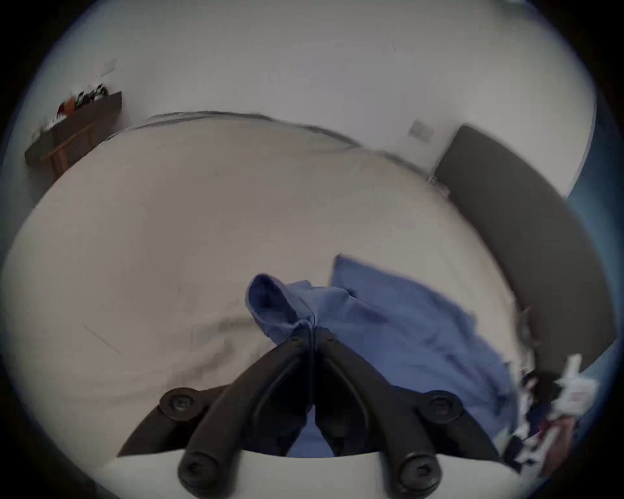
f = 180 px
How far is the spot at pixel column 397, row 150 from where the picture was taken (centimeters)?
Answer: 100.5 cm or so.
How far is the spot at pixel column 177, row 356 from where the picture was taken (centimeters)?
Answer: 14.7 cm or so.
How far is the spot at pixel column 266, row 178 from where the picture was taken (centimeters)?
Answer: 41.4 cm or so.
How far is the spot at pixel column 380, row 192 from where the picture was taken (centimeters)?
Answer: 57.6 cm or so.
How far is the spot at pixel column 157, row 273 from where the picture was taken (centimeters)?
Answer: 19.5 cm or so.
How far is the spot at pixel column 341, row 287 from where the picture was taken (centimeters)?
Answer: 27.9 cm or so.
